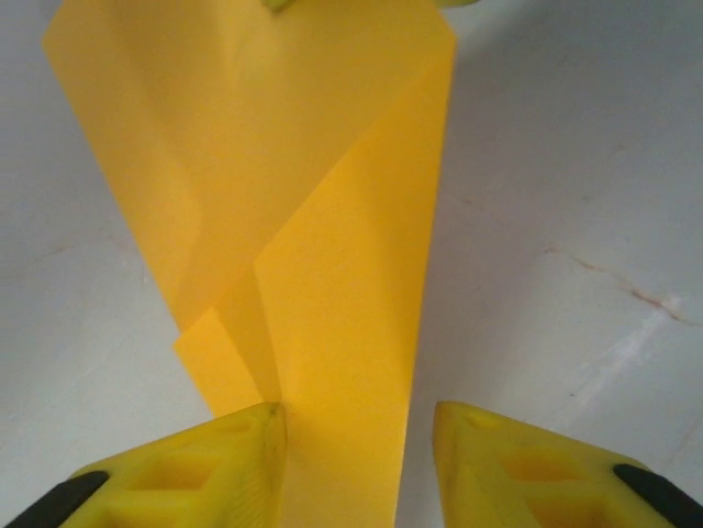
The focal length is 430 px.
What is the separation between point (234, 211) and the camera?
0.400ft

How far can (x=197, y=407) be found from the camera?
12.5 centimetres

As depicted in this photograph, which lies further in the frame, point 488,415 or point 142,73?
point 142,73

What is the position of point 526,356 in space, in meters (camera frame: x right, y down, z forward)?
(0.047, 0.025, 0.115)

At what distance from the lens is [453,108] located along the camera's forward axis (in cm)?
12.0

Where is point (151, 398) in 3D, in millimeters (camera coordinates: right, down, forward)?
(-60, 40, 127)

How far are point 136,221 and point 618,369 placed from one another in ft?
0.465

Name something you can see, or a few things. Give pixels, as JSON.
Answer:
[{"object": "paper plane", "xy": [320, 243]}]

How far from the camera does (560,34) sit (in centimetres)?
11.7

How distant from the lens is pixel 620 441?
11.2 centimetres

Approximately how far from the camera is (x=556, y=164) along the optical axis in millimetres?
116

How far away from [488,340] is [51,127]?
14.7 centimetres

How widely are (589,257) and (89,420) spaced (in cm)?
15.1

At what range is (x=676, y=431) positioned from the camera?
0.110 meters

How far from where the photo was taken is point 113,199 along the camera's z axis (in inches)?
5.15

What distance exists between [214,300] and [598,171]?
111mm

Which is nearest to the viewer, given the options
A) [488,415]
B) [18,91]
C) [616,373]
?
[488,415]

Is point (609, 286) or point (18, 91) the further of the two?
point (18, 91)
